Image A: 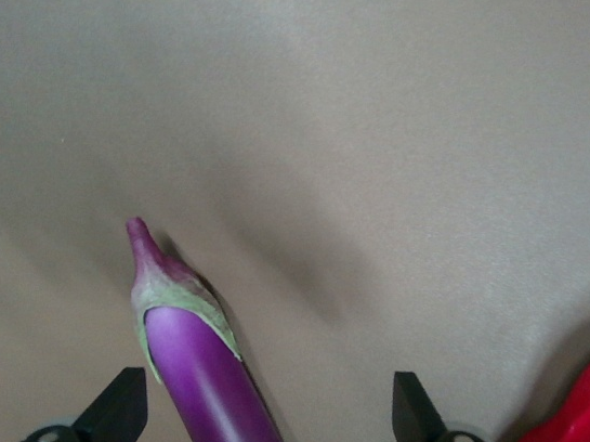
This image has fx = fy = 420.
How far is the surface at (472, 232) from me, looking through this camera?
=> 189 mm
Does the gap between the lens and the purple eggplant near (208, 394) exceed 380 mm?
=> no
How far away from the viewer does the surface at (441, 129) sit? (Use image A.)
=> 185 mm
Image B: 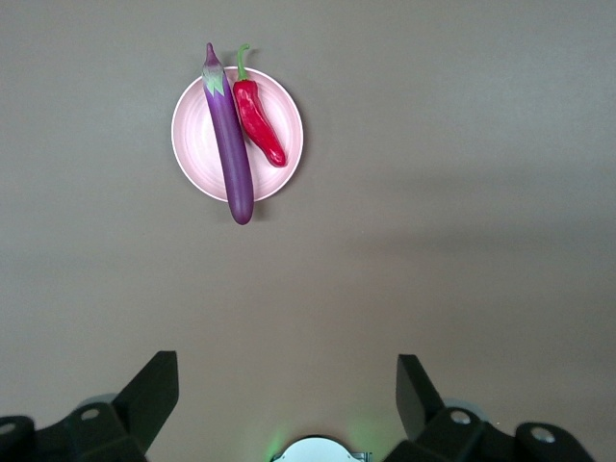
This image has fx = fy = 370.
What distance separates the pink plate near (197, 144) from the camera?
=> 575 mm
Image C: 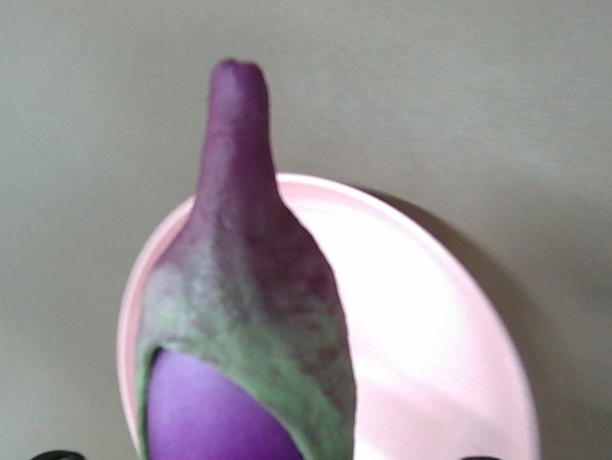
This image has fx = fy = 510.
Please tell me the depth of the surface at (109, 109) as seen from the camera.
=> 285 mm
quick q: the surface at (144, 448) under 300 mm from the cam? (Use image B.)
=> yes
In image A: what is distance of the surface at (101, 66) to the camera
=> 198 mm
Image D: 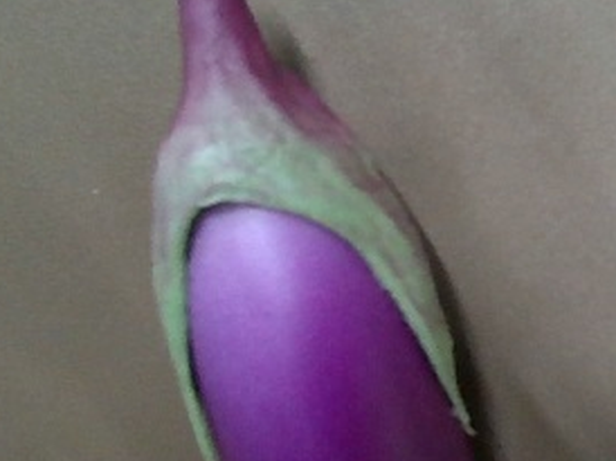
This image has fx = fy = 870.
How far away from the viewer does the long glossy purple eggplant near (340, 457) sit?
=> 106 mm
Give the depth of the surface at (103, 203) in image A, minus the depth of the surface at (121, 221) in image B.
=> -409 mm
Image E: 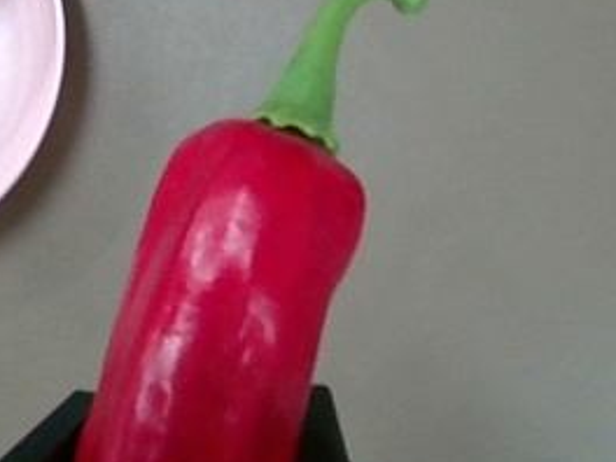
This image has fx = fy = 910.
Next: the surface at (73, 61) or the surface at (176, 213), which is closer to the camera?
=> the surface at (176, 213)
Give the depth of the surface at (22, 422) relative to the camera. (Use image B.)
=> 111 mm
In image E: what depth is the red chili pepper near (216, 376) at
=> 125 mm
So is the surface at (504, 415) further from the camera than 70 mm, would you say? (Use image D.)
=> yes
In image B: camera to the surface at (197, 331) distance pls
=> 665 mm
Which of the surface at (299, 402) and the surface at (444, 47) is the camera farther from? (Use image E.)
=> the surface at (444, 47)
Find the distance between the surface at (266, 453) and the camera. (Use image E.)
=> 127 mm
